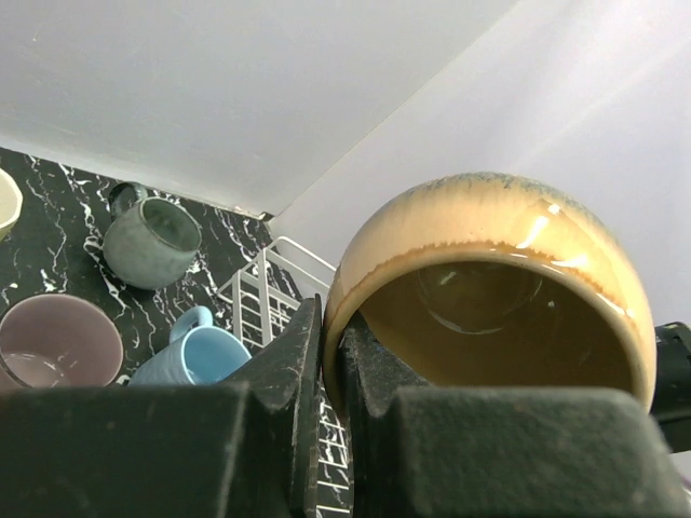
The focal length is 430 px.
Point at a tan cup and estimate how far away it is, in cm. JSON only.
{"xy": [486, 277], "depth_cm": 17.1}
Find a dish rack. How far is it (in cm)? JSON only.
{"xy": [265, 288], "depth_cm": 51.7}
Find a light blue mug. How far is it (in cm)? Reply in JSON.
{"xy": [202, 355], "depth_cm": 44.3}
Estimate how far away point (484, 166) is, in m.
0.72
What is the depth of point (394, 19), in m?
0.65
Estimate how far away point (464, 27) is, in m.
0.73
